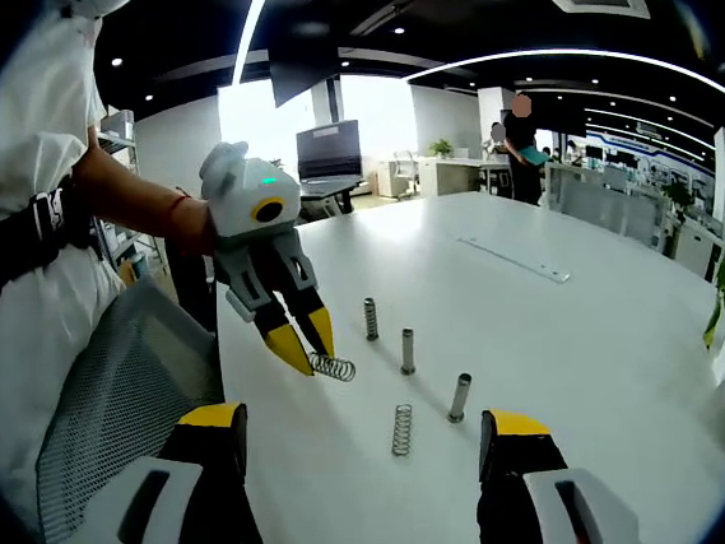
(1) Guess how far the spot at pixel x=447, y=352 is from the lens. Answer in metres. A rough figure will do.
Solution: ~0.31 metres
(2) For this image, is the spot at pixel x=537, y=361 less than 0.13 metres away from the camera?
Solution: no
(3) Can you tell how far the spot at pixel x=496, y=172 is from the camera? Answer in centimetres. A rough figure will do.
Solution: ~372 centimetres
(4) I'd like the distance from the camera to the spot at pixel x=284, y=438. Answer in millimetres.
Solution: ~221 millimetres
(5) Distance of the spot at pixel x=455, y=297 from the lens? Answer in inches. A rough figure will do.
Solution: ~17 inches
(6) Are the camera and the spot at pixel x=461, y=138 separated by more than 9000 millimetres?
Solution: no
